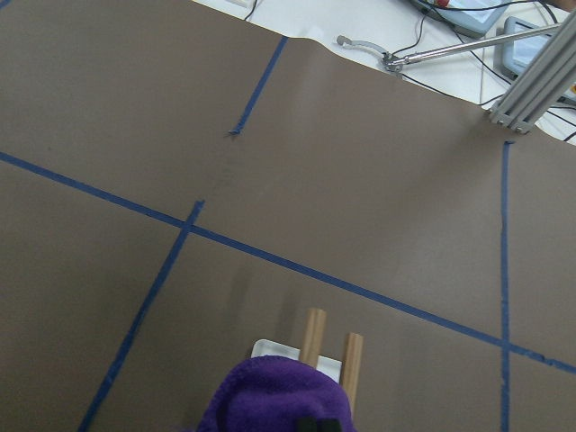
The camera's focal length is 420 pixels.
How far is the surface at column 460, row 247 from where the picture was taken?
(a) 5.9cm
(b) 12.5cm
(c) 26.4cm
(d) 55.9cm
d
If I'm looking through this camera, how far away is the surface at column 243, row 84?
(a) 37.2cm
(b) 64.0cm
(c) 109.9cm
b
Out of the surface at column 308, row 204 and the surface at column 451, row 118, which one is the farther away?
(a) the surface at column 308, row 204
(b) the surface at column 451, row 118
b
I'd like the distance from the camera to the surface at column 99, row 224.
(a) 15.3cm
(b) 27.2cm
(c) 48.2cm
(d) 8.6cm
c
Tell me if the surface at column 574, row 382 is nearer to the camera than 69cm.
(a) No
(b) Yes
b
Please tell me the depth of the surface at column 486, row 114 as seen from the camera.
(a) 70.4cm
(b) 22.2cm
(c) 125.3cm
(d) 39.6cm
a
